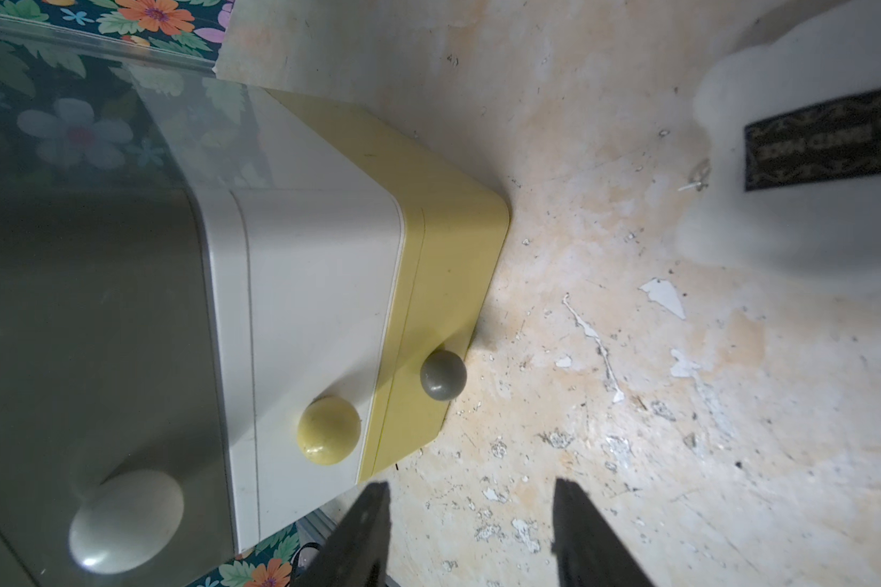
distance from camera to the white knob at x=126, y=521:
12.0 cm
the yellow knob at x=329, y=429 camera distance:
16.6 cm
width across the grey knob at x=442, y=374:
2.8 cm
